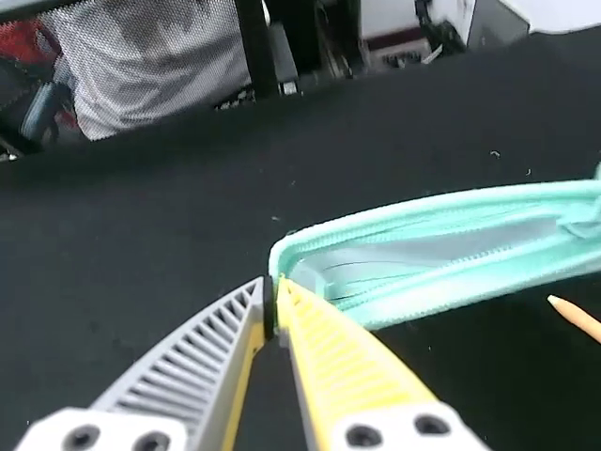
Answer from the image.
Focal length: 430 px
Under 4.9 cm from the camera, pixel (206,349)? -> no
Estimate how far from the lens pixel (404,119) is. Give it in centimetres. Reply in plain English. -> The depth is 42.5 cm.
At what distance from the camera does pixel (439,386) appear in centimetres? Reply in plain English. -> It's about 27.6 cm away.
closer one? pixel (554,425) / pixel (69,194)
Reply in plain English. -> Pixel (554,425), I think.
what is distance between pixel (98,383) and pixel (442,117)
Give it in centimetres. Reply in plain English. -> Roughly 37.7 cm.
Of pixel (98,383) and pixel (442,117), which sits deeper in the scene? Reply in plain English. -> I'd go with pixel (442,117).
